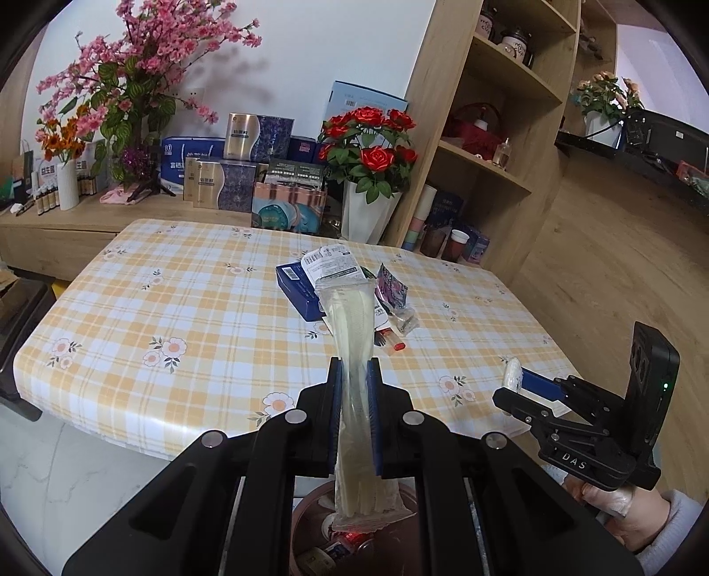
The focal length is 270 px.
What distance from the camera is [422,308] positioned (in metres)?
0.576

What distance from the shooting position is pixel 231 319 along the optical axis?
0.399 metres

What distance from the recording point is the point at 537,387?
20.3cm

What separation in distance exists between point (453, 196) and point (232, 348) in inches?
39.74

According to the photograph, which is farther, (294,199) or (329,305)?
(294,199)

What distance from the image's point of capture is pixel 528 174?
2.465 ft

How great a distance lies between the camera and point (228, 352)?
1.141 feet

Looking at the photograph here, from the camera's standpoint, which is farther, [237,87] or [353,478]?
[237,87]

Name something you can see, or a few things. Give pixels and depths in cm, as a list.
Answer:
- long sleeve (352,337): 14.0 cm

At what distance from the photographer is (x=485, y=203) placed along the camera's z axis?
3.247ft

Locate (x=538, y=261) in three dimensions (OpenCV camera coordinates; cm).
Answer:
(69.0, -12.4, 84.1)

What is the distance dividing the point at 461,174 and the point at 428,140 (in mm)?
457

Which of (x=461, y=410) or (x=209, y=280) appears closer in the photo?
(x=461, y=410)

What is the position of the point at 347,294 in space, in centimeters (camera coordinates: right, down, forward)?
(-0.3, 0.0, 15.6)

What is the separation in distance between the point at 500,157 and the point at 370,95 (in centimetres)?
49.6

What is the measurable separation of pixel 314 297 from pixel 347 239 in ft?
1.383

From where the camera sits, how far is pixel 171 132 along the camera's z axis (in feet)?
2.493

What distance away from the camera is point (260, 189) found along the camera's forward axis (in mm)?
658
